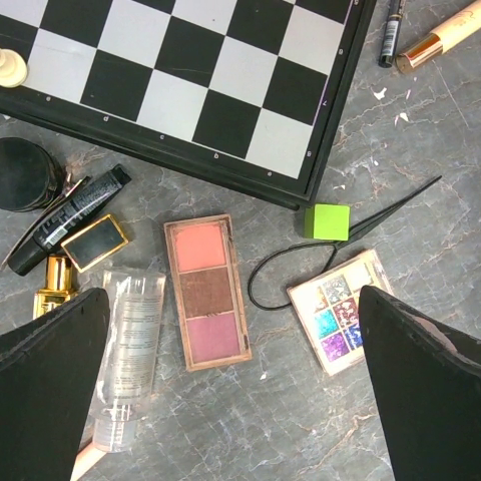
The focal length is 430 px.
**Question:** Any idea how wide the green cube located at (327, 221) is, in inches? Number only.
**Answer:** 1.3

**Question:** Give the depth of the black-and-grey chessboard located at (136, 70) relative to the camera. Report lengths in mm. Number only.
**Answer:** 265

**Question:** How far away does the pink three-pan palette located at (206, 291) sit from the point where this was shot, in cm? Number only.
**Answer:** 30.6

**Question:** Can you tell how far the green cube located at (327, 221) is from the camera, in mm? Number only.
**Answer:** 297

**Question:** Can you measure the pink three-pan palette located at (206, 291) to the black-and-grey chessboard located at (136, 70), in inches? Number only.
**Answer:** 5.9

